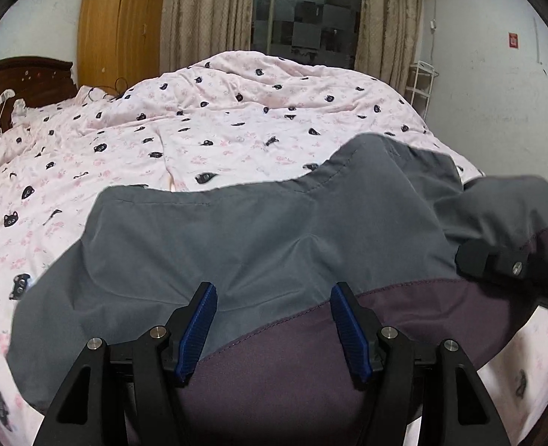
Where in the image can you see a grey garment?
(270, 234)

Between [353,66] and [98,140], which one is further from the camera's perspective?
[353,66]

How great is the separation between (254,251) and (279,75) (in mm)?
752

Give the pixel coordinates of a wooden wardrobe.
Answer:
(121, 29)

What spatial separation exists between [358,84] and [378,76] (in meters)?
1.31

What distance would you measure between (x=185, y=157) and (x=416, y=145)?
55.7 centimetres

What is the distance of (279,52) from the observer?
1573 millimetres

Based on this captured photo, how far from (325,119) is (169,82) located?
0.54 metres

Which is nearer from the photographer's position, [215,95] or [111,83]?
[215,95]

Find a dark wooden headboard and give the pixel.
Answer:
(16, 85)

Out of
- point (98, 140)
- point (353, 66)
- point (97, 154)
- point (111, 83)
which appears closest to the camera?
point (97, 154)

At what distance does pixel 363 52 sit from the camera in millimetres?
1459

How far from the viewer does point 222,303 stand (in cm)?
11.4

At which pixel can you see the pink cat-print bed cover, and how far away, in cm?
[158,145], 37.3 cm

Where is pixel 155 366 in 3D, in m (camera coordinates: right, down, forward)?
(-0.033, 0.040, 0.049)

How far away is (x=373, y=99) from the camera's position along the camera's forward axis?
0.65m

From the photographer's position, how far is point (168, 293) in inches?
4.34

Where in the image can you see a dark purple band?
(400,313)

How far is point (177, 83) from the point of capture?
2.061 feet

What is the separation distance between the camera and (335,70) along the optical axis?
2.393 ft

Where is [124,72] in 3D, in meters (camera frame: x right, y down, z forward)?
(-1.031, -1.056, 1.077)

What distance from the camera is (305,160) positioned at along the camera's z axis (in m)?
0.32

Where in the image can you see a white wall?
(493, 89)
